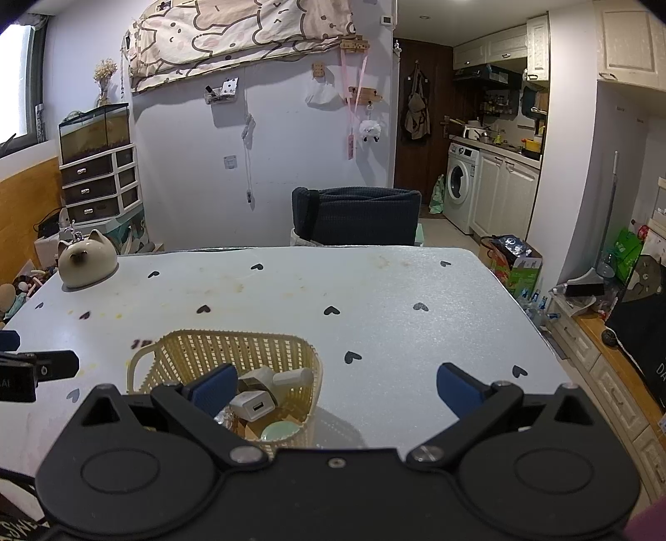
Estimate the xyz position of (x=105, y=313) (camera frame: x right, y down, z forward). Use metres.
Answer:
(-0.482, 0.049, 0.505)

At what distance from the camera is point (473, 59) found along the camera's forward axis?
6.970 feet

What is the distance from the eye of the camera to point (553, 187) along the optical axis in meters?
1.433

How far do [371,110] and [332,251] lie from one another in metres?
0.722

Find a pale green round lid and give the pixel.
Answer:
[280,431]

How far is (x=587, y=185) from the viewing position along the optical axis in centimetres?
116.1

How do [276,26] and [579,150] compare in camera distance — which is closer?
[276,26]

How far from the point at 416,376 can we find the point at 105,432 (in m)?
0.400

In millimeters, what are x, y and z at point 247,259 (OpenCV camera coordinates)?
(-213, -69, 695)

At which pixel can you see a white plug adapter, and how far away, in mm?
(254, 406), 304 mm

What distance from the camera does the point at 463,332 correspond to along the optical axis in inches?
19.07

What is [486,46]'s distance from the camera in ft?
6.094

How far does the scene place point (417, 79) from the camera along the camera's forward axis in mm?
2600

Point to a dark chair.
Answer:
(356, 217)

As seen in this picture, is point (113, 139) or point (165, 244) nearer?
point (113, 139)

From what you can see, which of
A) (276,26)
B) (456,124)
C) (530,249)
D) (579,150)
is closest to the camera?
(276,26)

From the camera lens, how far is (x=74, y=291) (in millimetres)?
564

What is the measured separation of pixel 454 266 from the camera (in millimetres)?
677

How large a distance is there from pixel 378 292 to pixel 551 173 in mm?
1615

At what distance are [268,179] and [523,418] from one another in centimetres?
130.7
